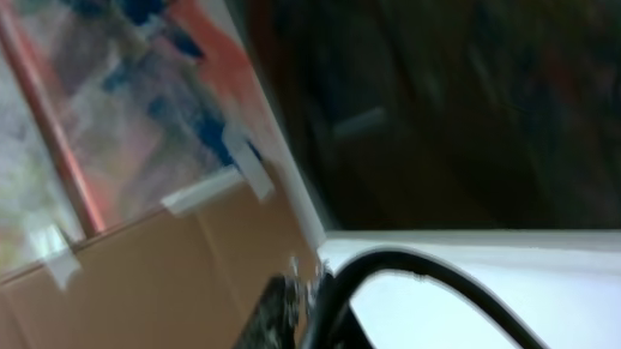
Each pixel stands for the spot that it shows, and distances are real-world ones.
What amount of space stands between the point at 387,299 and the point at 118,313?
0.55 m

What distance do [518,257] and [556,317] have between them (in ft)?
0.25

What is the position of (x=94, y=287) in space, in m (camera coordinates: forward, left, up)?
(0.755, 0.429, -0.223)

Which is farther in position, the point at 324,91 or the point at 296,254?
the point at 296,254

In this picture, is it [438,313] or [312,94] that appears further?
[312,94]

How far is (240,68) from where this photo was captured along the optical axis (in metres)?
0.92

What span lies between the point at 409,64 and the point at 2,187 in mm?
875

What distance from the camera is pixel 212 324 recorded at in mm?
855

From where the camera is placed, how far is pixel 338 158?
34.85 inches

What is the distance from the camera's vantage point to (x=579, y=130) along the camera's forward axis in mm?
794

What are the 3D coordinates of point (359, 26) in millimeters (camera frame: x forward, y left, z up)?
(858, -107, 328)

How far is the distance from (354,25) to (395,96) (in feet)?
0.62

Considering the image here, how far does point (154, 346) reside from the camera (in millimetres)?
796

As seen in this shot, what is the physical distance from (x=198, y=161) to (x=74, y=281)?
340 mm

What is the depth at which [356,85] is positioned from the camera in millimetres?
861

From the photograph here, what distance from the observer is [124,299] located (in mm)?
778

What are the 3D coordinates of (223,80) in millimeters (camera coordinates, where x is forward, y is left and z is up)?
(901, 205, 220)

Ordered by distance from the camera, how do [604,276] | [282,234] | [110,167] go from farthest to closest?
1. [282,234]
2. [110,167]
3. [604,276]

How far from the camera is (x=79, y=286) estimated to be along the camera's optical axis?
744 mm

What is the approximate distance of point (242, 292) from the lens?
35.20 inches

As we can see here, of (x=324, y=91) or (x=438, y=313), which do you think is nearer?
(x=438, y=313)

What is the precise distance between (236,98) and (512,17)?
621 millimetres

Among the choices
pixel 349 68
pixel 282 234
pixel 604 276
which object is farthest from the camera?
pixel 282 234
